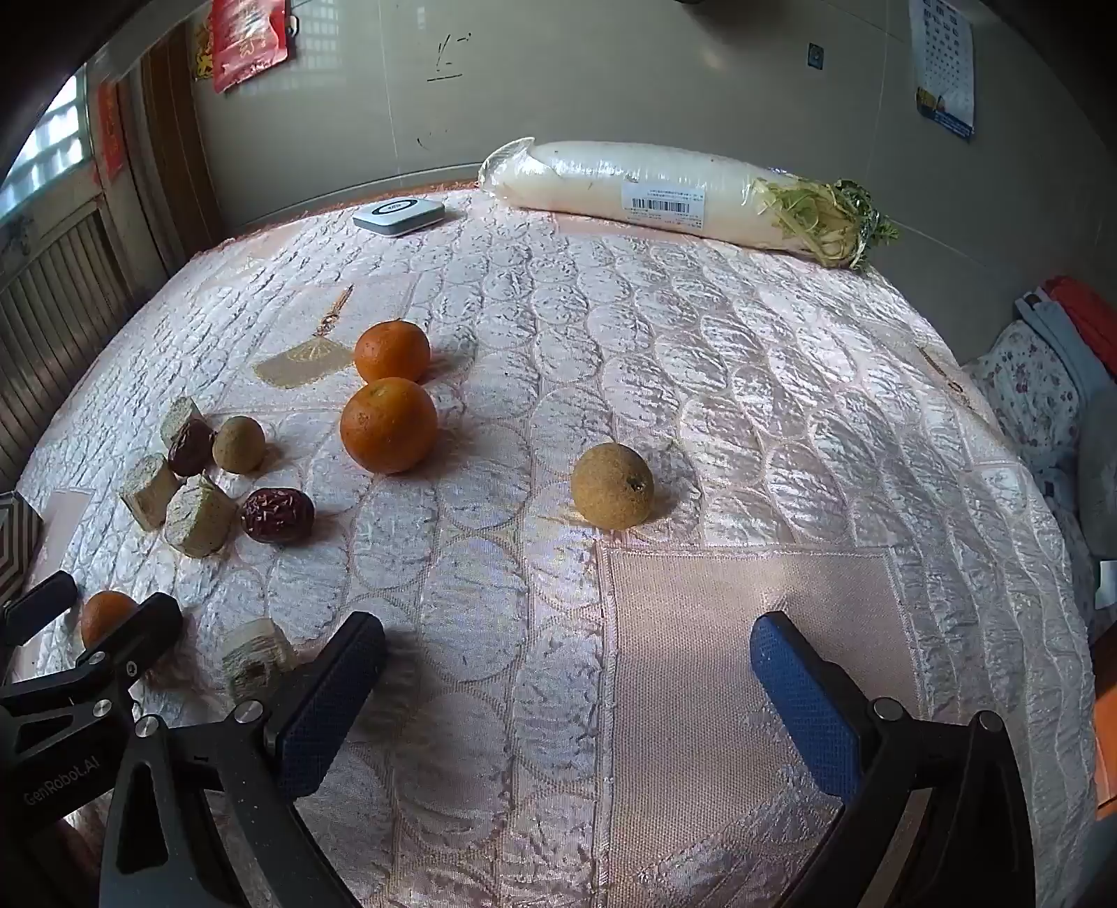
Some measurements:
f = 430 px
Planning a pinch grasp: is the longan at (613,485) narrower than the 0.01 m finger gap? no
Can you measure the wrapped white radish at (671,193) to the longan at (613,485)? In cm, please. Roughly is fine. 25 cm
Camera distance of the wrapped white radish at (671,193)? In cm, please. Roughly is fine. 24 cm
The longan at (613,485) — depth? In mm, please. 119 mm
